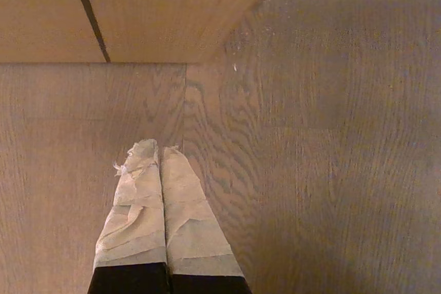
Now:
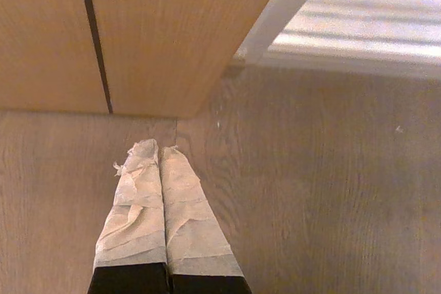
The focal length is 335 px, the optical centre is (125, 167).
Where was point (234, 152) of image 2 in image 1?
[253, 100]
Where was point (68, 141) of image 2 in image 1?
[61, 97]
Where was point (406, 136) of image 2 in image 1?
out of view
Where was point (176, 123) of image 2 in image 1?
[186, 69]
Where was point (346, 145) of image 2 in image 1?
[387, 87]
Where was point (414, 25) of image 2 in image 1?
out of view
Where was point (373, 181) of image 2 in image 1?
[415, 127]
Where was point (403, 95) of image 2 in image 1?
out of view
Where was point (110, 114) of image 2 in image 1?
[107, 63]
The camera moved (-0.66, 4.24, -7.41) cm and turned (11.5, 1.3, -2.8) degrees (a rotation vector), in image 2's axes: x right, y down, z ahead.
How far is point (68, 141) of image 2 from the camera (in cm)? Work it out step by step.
Same point in image 1: (61, 97)
Lens distortion: small
Corrected for the turn = (61, 97) rotated by (-11.5, -1.3, 2.8) degrees = (56, 162)
Disparity in y = 162 - 141 = 21 px
Pixels from centre = 162 - 167 = -5 px
Depth = (focal length * move down - pixels from centre * move ahead) / disparity = (335 * 4.24 - (-5) * (-7.41)) / 21 = (1420.4 - 37.05) / 21 = 1383.35 / 21 = 65.9 cm
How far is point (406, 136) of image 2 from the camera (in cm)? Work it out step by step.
Same point in image 1: out of view, so can't triangulate
Depth by eye ~ 64.6 cm
